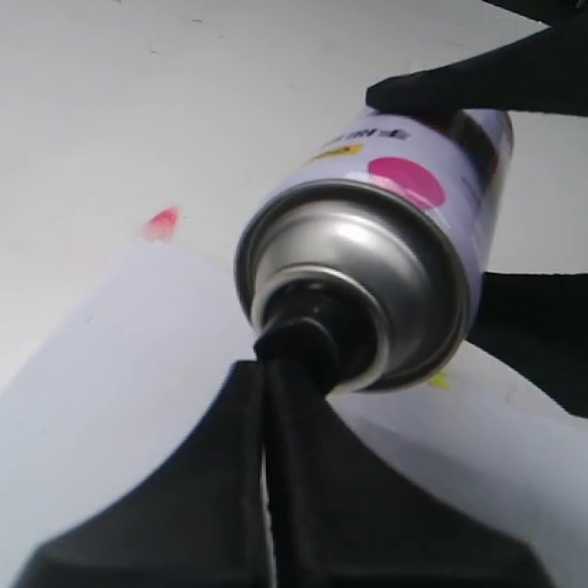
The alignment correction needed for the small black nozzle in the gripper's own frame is 1 centimetre right and 2 centimetres up.
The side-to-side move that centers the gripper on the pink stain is 5 centimetres left.
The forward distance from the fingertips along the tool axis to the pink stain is 19 centimetres.
